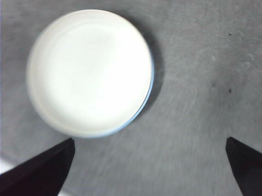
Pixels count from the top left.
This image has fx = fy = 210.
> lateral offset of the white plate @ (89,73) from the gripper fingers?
Left 10.3 cm.
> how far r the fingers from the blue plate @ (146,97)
18.3 cm.
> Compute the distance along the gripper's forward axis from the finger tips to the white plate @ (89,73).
23.4 cm.
